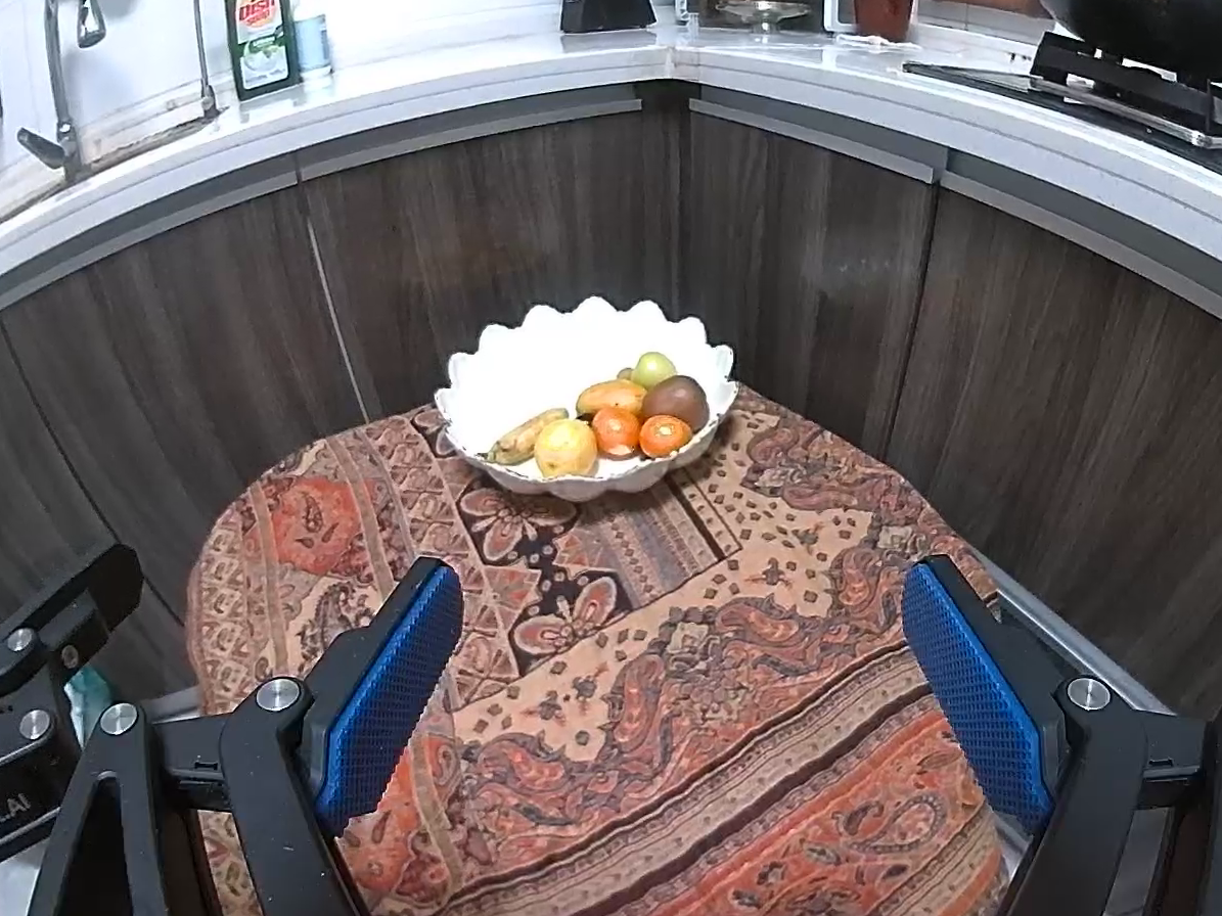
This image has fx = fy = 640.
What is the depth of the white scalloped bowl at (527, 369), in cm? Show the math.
Physical size ≈ 27.4 cm
Edges: (445, 422), (730, 377)
Apparent size = √((730 - 445)² + (422 - 377)²) = 289 px
Distance from the camera = focal length × physical size / apparent size = 640 × 27.4 / 289 = 60.7 cm
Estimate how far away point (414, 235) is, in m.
0.629
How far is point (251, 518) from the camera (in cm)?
50.5
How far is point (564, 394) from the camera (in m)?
0.656
